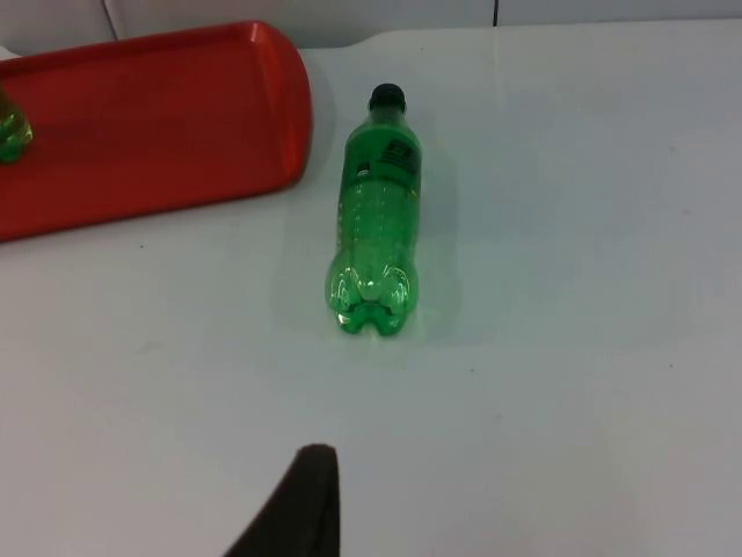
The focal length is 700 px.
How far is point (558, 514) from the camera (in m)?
0.399
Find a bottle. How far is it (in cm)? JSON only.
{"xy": [372, 277], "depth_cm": 45.4}
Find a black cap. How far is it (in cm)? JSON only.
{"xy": [387, 95], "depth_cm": 59.6}
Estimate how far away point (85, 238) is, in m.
0.563
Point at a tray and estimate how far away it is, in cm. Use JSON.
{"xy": [187, 118], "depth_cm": 65.4}
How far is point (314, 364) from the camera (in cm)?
47.3
